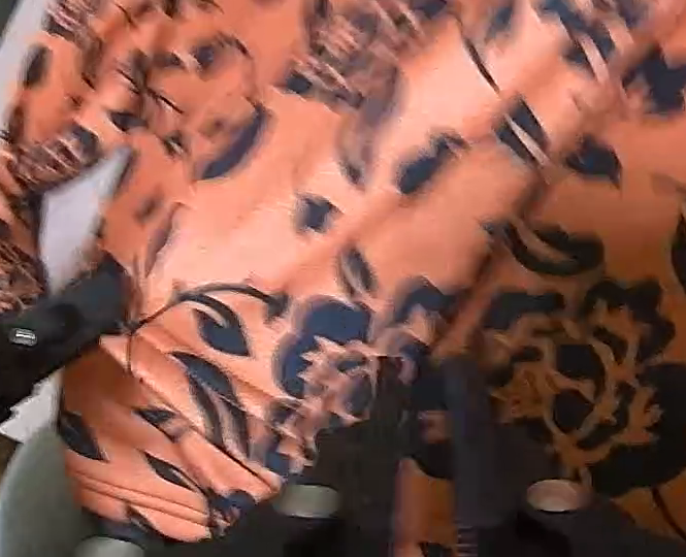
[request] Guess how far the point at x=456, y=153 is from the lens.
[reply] 0.190 metres
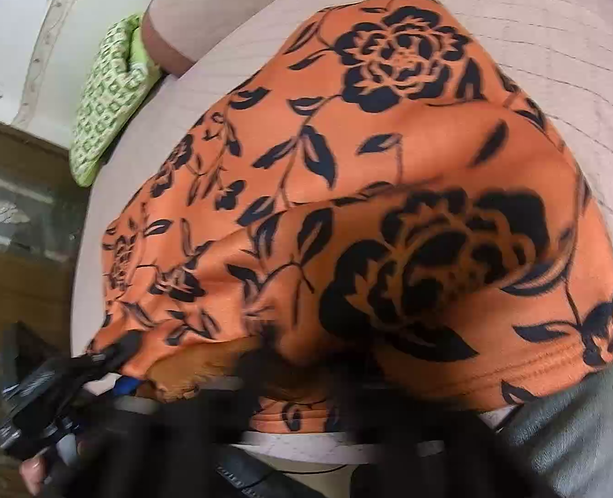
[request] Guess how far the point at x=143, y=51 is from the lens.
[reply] 0.576 metres
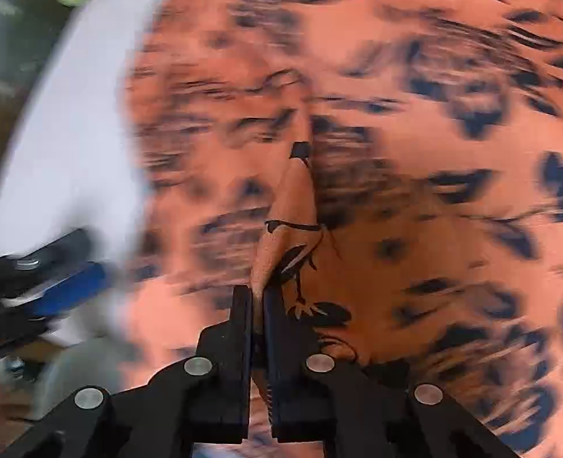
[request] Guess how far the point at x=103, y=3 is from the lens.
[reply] 0.613 metres
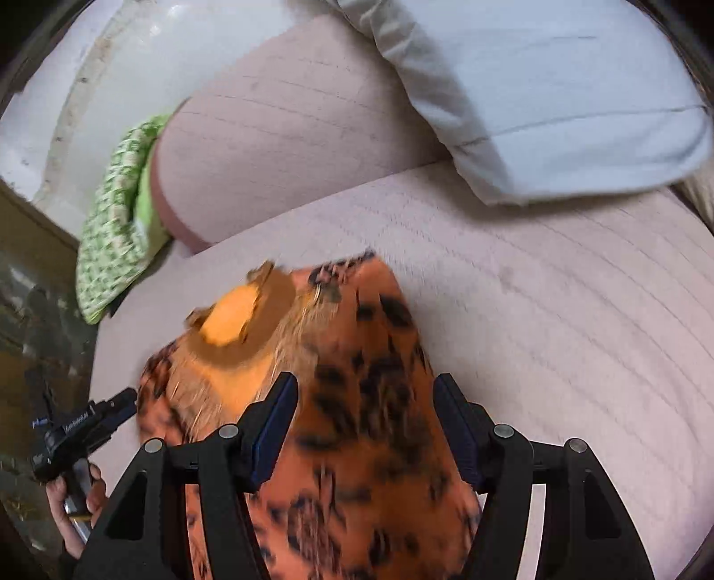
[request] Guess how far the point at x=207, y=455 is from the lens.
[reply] 0.069 metres
